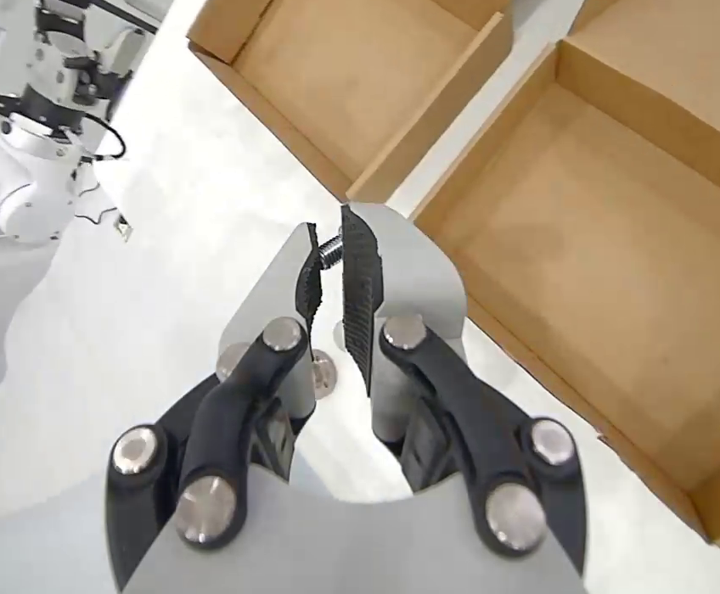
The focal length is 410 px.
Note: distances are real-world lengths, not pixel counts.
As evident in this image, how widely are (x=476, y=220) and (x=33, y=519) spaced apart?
0.536 m

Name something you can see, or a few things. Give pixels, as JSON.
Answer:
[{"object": "small threaded bolt", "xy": [327, 254]}]

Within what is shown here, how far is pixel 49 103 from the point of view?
358mm

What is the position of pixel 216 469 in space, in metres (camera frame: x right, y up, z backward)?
(-0.022, -0.026, -0.066)

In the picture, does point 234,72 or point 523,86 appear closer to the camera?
point 523,86

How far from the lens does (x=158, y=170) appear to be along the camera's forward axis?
0.587m

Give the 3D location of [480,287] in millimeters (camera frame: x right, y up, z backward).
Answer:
(111, 8, -394)

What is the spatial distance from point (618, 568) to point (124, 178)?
777mm

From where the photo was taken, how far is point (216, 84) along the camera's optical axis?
0.526 metres

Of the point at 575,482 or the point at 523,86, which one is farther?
the point at 523,86

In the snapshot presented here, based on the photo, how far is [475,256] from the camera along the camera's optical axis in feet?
1.284

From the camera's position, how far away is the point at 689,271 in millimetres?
314

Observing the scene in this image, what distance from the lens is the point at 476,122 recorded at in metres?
0.376

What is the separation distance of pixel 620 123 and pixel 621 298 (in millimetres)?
150

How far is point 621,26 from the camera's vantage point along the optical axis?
0.275m

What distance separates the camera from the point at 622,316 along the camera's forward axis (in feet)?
1.116

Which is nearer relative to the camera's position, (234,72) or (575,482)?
(575,482)

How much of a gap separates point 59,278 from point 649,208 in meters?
2.242
